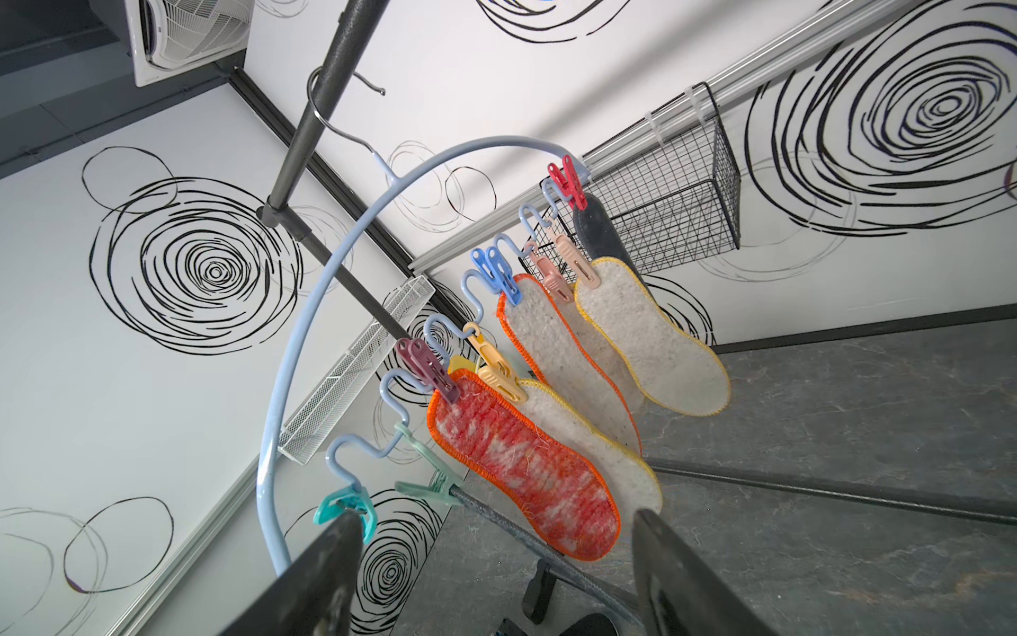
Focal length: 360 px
[request] What is the real-world size of the red orange-edged insole at (552, 482) at its longest?
[reply] 154mm
[request] How about the red orange-edged insole at (552, 482), does it exceed 100mm across?
[reply] no
[request] Camera distance of the red orange-edged insole at (552, 482)?
[reply] 263mm
